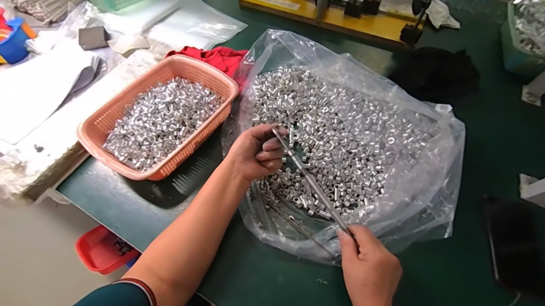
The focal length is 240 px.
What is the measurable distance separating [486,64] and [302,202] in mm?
658

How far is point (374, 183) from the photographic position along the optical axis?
457 millimetres

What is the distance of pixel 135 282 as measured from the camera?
12.04 inches

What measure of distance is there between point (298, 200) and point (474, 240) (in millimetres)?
330

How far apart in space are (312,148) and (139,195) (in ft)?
1.196

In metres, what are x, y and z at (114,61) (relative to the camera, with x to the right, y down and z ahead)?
(-0.454, -0.265, 0.687)

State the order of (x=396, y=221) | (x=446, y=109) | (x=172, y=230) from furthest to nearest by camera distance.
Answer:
(x=446, y=109) → (x=396, y=221) → (x=172, y=230)

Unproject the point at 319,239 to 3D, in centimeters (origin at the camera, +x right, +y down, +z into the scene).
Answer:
(8.3, 15.3, 41.9)

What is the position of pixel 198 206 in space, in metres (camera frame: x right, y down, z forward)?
(-0.117, 0.085, 0.380)

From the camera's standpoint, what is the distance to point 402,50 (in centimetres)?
69.1

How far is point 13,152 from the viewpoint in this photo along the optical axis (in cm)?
47.1

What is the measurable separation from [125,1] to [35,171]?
1.946 ft

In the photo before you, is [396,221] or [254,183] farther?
[254,183]

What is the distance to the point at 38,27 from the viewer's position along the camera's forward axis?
751mm

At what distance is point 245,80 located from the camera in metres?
0.582

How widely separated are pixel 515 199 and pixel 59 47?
1.221 m

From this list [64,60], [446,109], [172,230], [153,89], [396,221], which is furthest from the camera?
[64,60]

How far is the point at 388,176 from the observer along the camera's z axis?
0.463 metres

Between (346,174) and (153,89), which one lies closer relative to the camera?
(346,174)

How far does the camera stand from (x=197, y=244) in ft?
1.180

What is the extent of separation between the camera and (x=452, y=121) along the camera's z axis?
16.86 inches

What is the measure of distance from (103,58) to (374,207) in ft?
2.601

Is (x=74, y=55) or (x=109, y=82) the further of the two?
(x=74, y=55)
